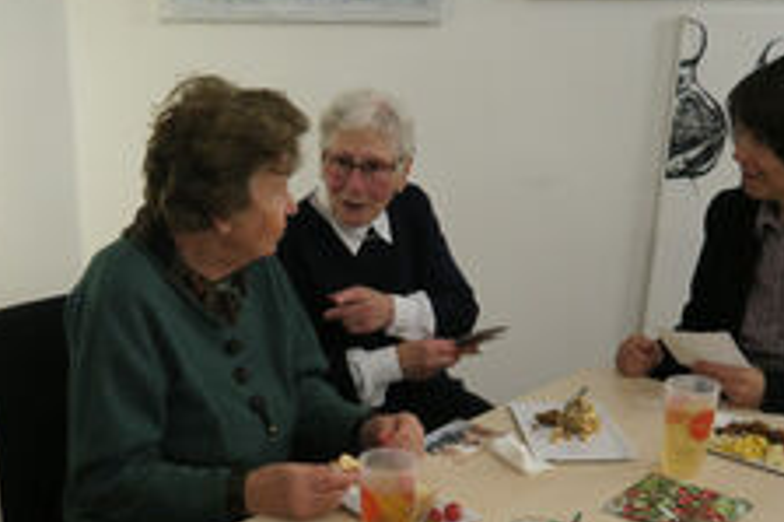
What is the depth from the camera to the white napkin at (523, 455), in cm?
176.3
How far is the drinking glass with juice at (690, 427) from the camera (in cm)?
166.7
